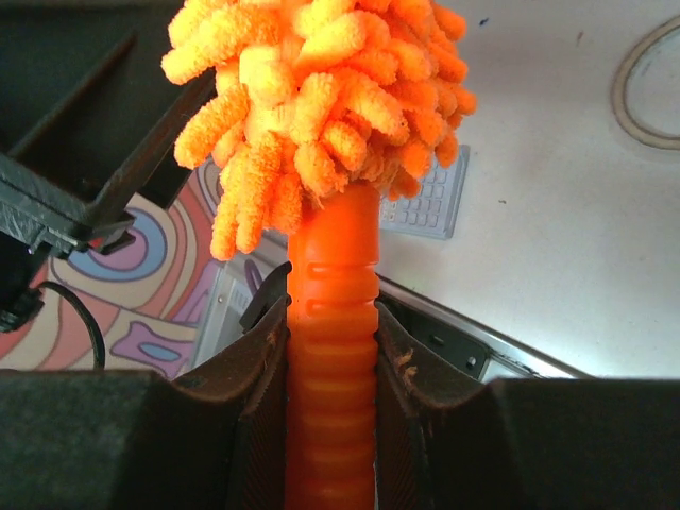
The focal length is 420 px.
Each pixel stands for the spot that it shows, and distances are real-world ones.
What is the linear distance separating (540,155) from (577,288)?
0.353ft

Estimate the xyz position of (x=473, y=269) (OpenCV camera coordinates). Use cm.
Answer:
(11.5, 0.8, 35.9)

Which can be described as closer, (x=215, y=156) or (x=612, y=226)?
(x=215, y=156)

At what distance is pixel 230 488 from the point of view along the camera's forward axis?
62 mm

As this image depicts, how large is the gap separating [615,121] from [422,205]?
0.156 metres

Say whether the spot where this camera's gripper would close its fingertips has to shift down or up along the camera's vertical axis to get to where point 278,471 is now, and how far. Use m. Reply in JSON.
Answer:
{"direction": "down", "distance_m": 0.031}

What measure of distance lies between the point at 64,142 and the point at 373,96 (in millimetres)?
84

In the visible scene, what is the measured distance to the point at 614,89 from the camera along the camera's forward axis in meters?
0.298

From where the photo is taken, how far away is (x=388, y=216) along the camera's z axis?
1.327 feet

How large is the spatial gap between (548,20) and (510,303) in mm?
231

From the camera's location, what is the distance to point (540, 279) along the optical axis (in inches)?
12.67

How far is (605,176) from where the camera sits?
0.300m

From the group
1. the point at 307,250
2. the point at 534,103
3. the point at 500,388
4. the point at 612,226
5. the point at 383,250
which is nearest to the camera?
the point at 500,388

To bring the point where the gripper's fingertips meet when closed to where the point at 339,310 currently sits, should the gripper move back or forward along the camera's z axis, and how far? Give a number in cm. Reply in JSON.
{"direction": "back", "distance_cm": 4.4}

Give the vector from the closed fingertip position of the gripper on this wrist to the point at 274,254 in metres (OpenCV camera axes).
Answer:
(-0.080, -0.024, 0.387)

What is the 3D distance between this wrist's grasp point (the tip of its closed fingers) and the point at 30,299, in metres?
0.126

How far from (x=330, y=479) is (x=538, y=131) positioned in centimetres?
32.3

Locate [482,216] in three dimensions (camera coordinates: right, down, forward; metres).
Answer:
(0.123, -0.037, 0.358)

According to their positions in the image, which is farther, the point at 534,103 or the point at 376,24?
the point at 534,103

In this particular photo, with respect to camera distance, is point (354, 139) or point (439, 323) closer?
point (354, 139)

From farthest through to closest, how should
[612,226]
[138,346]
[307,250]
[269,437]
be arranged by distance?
1. [138,346]
2. [612,226]
3. [307,250]
4. [269,437]

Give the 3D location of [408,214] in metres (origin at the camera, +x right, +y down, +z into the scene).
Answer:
(0.065, -0.042, 0.390)

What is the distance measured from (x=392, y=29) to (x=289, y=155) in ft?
0.125

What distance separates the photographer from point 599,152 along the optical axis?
0.303m

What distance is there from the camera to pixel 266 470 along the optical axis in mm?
79

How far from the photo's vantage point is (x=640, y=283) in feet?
0.917

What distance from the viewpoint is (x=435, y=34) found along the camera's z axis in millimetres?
107
